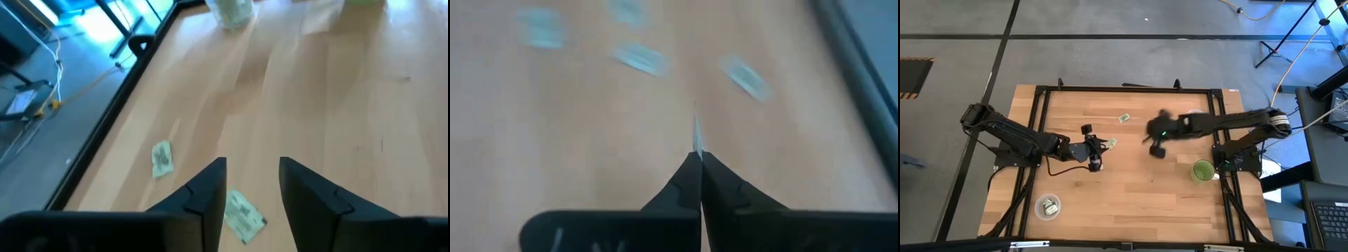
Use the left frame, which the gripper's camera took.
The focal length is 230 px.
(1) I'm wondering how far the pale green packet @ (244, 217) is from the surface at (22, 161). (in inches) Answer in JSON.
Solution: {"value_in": 110}
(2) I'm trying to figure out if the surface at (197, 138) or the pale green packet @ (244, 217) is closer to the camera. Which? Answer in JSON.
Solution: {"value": "pale green packet @ (244, 217)"}
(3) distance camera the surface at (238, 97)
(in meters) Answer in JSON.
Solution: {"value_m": 0.37}
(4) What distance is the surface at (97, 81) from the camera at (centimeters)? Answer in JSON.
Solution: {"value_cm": 259}
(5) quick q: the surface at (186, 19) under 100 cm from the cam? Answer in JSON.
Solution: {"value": true}
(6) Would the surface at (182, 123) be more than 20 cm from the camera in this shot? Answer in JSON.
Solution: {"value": true}
